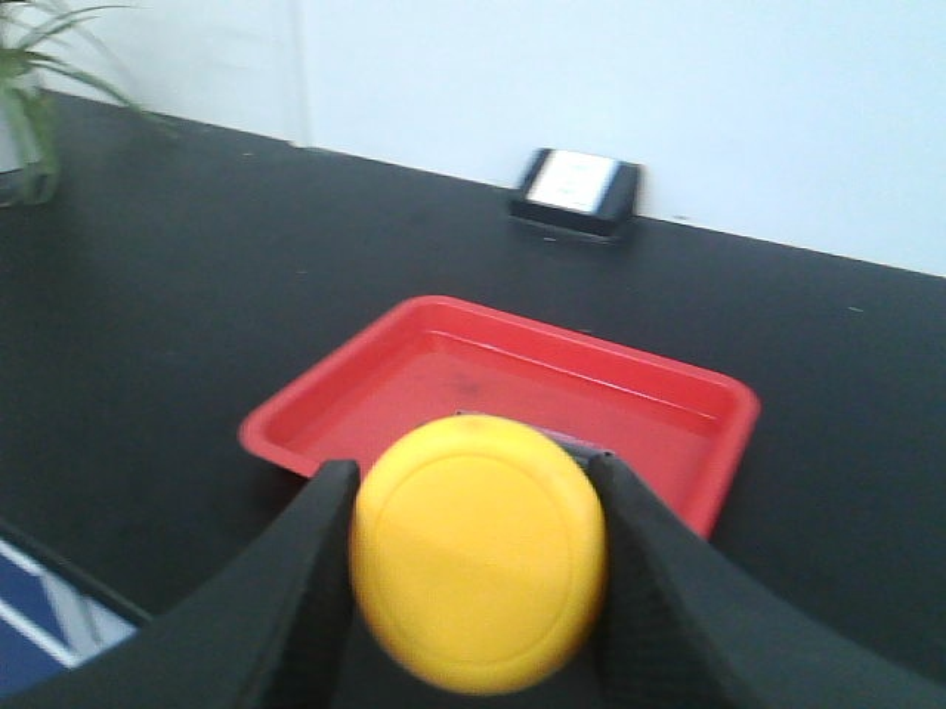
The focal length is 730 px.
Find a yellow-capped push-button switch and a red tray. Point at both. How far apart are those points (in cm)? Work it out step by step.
Yellow-capped push-button switch: at (478, 525), depth ~ 10.5 cm
Red tray: at (438, 358), depth ~ 67.7 cm
Difference across the image ~ 3.2 cm
Depth difference = 67.7 - 10.5 = 57.2 cm
Straight-line distance = sqrt(difference across the image**2 + depth difference**2) = sqrt(3.2**2 + 57.2**2) = 57.3 cm
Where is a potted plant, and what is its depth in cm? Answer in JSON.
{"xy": [31, 169], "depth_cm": 105.2}
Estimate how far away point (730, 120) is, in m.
0.857
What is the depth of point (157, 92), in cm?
134.7
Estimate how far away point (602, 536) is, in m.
0.104
